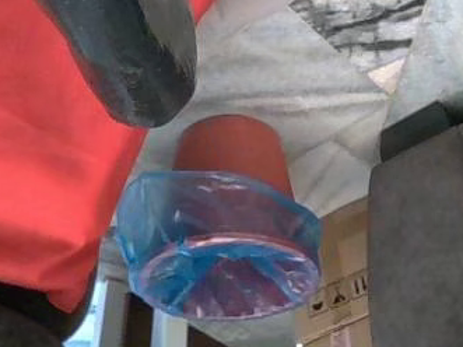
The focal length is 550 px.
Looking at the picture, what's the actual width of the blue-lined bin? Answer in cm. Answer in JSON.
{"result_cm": 31.4}
